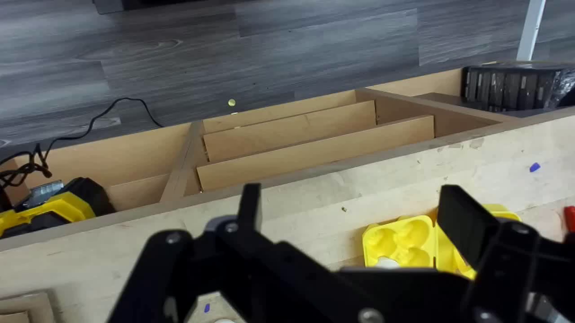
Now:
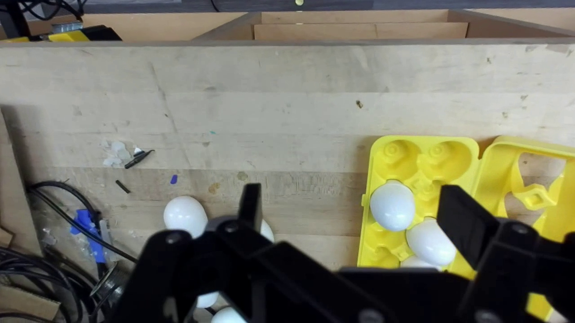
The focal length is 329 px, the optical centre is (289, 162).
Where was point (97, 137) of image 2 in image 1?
hidden
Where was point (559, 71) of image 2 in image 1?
[460, 158]
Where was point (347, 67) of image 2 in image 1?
[330, 187]
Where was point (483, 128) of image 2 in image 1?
[428, 203]
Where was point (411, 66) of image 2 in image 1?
[372, 176]
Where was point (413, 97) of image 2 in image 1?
[378, 195]
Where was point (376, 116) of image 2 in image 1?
[357, 214]
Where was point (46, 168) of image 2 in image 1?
out of view
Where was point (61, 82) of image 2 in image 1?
[101, 255]
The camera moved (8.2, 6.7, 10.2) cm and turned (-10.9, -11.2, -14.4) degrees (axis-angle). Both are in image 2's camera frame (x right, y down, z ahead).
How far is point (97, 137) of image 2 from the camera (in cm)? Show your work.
Match in image 1: hidden, so can't triangulate
Estimated depth ≈ 37.2 cm
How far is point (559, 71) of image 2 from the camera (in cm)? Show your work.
Match in image 1: (460, 158)
Lens distortion: small
With the camera's turn undone = (460, 158) rotated by (10.9, 11.2, 14.4) degrees = (557, 148)
Disparity in y = 148 - 71 = 77 px
Pixels from centre = 148 - 162 = -14 px
Depth = (focal length · move down - pixels from centre · move ahead) / disparity = (329 · 6.7 - (-14) · 10.2) / 77 = (2204.3 - (-142.8)) / 77 = 2347.1 / 77 = 30.5 cm
